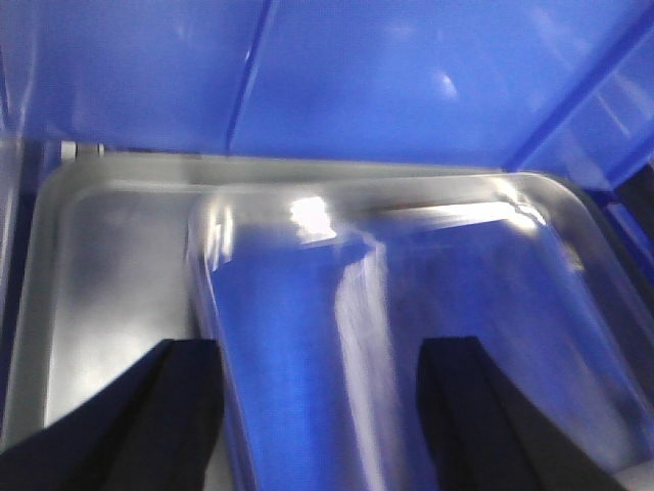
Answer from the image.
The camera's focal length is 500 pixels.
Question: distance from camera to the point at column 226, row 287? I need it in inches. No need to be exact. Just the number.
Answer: 10

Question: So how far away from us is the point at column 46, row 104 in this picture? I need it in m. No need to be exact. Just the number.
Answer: 0.24

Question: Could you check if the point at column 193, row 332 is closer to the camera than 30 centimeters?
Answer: yes

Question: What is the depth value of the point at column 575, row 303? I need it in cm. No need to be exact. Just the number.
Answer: 32

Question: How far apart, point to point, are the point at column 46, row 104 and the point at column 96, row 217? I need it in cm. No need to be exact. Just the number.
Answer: 6

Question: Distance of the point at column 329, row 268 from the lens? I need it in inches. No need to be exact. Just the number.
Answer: 11

